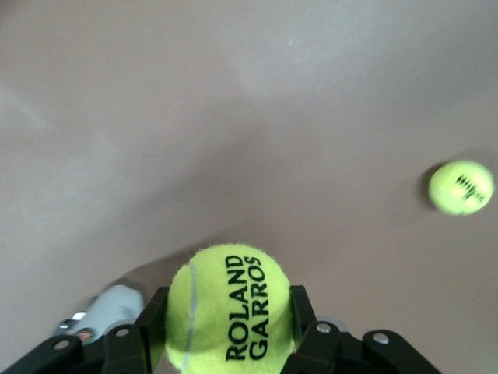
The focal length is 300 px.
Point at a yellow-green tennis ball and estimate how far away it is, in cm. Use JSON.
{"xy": [229, 311], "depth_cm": 11.7}
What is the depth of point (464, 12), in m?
0.361
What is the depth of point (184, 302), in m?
0.123
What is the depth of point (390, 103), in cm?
39.7
